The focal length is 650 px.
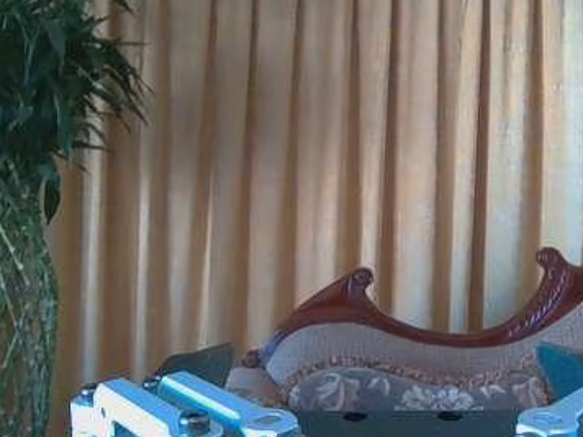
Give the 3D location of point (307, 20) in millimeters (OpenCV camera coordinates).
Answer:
(62, -755, 2449)

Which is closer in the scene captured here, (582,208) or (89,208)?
(582,208)

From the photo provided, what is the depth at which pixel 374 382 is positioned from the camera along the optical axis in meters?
1.653

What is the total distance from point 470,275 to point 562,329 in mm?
599

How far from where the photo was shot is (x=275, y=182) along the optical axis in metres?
2.486

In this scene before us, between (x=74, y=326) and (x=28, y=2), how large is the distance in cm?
126.9

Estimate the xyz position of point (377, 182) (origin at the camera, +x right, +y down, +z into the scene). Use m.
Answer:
(0.329, -0.137, 2.430)

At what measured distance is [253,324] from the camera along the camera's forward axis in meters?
2.518

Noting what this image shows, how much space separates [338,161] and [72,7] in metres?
1.041

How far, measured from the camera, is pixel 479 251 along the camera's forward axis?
2.396 meters

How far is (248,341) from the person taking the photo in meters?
2.501

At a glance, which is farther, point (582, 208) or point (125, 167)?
point (125, 167)

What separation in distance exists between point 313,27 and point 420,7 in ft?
1.347

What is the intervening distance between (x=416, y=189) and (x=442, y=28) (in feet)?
2.030

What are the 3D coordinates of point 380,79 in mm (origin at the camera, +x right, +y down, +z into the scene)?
(340, -528, 2418)

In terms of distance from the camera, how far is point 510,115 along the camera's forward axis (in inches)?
92.70

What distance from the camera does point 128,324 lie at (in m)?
2.538

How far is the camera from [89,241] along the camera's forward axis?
8.356 ft

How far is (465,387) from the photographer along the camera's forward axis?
5.463ft

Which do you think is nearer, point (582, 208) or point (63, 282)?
point (582, 208)

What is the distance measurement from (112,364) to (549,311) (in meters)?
1.609
